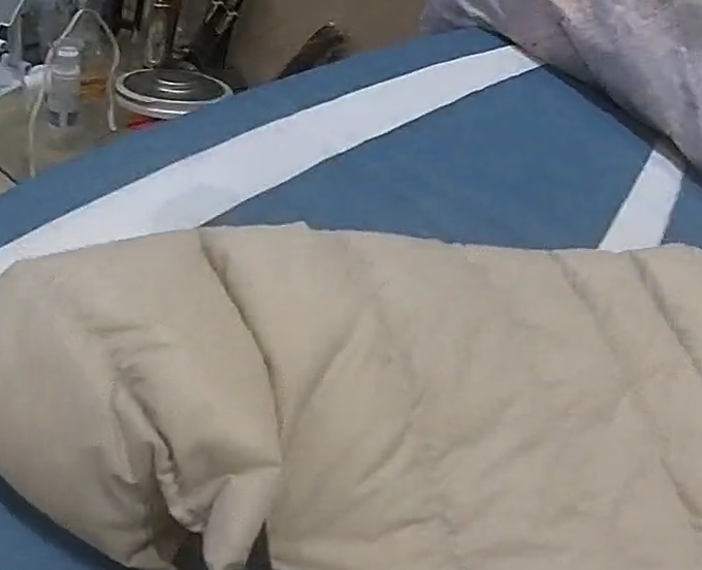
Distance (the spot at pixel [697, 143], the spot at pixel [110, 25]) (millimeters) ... 646
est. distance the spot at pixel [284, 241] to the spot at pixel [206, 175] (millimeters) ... 69
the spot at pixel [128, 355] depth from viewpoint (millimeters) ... 118
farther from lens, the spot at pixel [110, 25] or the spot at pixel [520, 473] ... spot at pixel [110, 25]
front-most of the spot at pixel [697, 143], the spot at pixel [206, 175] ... spot at pixel [206, 175]
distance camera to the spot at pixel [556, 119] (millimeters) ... 384
